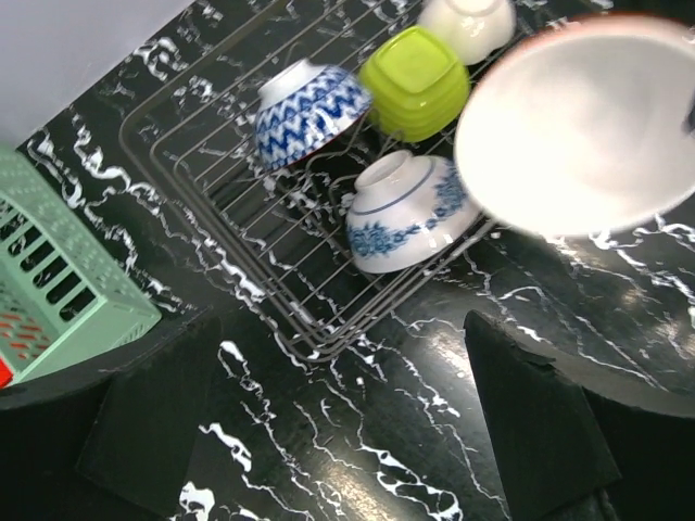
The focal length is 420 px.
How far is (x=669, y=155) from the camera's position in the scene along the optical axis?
207mm

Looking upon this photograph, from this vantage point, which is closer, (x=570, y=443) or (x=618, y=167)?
(x=570, y=443)

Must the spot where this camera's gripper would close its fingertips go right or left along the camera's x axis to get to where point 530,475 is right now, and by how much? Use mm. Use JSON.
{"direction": "right", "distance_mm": 45}

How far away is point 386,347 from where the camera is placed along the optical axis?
386mm

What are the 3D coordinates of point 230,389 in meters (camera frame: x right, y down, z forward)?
(-0.108, 0.113, 0.384)

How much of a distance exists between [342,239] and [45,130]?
36.0 centimetres

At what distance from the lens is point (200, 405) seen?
0.131 metres

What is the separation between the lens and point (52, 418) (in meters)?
0.064

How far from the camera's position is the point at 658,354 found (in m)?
0.371

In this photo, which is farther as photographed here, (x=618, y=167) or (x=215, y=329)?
(x=618, y=167)

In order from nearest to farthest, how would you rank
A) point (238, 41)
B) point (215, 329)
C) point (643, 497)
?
point (643, 497) → point (215, 329) → point (238, 41)

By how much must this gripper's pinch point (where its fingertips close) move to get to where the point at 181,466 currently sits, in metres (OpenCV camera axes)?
(-0.044, 0.037, -0.033)

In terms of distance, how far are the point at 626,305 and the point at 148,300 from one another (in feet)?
1.470

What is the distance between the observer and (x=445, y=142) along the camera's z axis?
17.04 inches

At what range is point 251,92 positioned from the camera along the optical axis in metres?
0.462

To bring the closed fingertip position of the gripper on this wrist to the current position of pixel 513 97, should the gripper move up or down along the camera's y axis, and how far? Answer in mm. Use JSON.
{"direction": "up", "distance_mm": 100}

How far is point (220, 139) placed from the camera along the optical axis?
0.450m

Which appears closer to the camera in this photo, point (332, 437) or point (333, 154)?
point (332, 437)

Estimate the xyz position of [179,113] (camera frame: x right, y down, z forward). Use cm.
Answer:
(-18.6, -16.6, 46.1)

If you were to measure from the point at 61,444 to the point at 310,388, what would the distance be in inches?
12.80

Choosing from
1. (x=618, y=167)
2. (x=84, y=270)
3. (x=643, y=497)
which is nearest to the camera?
(x=643, y=497)

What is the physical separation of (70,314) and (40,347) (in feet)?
0.177

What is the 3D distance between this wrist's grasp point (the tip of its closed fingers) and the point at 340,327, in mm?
245

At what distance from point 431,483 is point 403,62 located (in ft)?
1.211

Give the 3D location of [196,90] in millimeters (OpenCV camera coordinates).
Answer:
(-170, -194, 468)

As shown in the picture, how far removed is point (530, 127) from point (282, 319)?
26.8 centimetres

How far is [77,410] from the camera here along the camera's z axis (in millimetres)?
70
